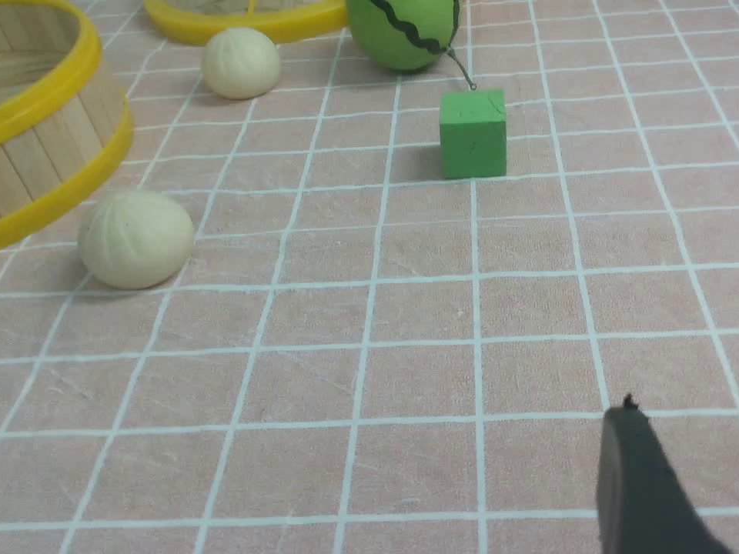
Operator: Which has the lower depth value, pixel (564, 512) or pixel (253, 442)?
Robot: pixel (564, 512)
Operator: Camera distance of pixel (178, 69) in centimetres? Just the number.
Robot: 52.8
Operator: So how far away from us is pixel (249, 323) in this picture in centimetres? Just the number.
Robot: 32.0
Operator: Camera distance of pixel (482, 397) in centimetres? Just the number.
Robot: 26.9
